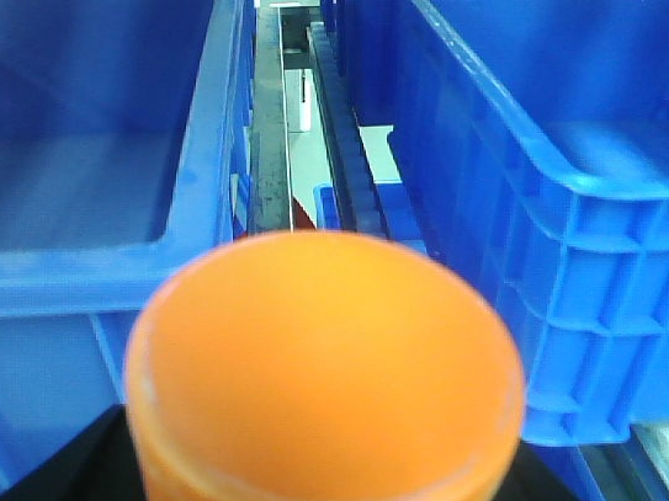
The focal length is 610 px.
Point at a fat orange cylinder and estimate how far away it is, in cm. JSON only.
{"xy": [325, 371], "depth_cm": 7.3}
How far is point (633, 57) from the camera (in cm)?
62.3
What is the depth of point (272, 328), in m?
0.077
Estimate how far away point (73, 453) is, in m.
0.088
